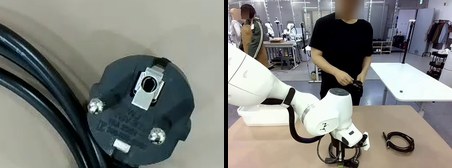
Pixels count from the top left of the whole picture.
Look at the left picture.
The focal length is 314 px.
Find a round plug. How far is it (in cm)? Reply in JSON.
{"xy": [143, 110], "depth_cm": 10.2}
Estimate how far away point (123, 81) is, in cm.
10.2
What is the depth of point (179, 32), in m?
0.127
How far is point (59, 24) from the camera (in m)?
0.125
